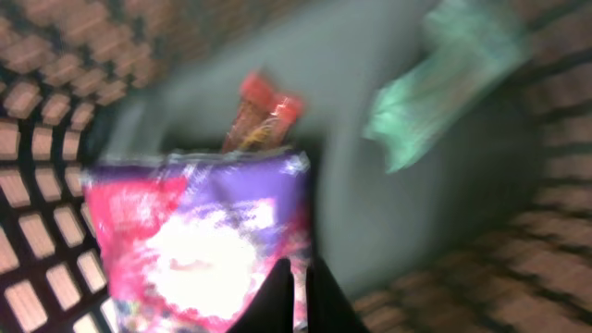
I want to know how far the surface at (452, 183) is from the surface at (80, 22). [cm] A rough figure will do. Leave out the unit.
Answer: 27
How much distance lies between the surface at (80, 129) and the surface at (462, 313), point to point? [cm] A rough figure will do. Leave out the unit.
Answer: 30
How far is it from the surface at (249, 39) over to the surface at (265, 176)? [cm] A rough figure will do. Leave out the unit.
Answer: 14
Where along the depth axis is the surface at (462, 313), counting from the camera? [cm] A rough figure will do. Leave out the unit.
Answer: 18
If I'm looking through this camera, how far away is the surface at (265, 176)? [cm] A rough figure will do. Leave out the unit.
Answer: 16
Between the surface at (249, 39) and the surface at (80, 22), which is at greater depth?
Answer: surface at (249, 39)
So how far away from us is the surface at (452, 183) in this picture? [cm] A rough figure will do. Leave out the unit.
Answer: 25
